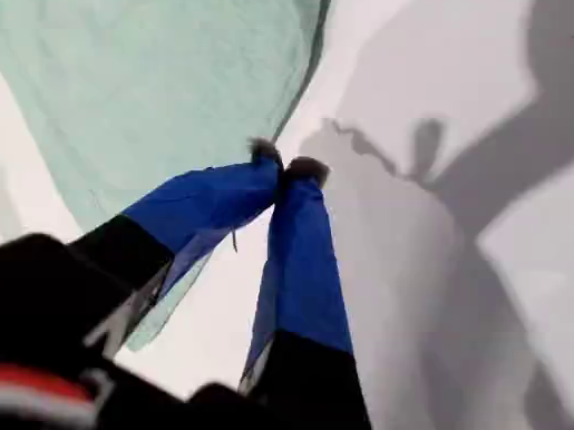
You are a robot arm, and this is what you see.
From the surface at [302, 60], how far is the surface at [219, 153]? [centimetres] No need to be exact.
6
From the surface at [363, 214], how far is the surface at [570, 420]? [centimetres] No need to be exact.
9
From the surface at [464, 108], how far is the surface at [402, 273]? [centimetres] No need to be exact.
6
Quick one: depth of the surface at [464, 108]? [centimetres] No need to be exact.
18
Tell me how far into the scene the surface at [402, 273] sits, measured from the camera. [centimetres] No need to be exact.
19
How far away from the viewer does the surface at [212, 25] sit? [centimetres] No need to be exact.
25
